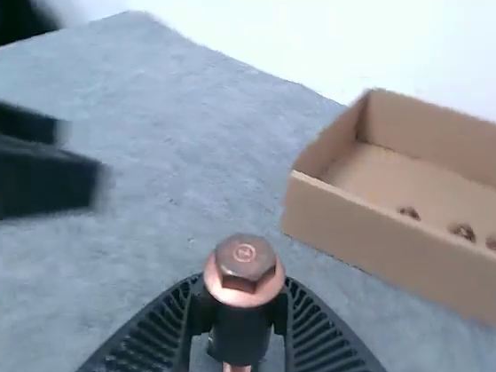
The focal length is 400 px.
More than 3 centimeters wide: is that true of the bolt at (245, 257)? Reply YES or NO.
NO

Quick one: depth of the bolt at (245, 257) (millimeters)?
112 millimeters or so.

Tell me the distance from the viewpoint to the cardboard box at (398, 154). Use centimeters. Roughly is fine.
44 centimeters.

